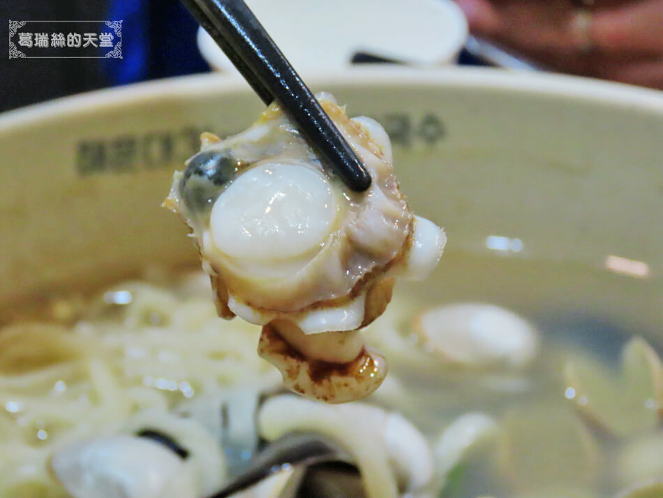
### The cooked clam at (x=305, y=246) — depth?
5.8 inches from the camera.

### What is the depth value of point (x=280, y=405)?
About 8.6 inches.

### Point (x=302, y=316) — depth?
I'd say 5.9 inches.

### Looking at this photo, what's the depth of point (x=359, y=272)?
Its depth is about 5.9 inches.

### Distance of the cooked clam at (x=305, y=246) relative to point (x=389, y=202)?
That's roughly 0.6 inches.

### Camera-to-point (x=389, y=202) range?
Roughly 6.0 inches from the viewpoint.

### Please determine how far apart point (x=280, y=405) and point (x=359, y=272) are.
Best guess: 3.0 inches.

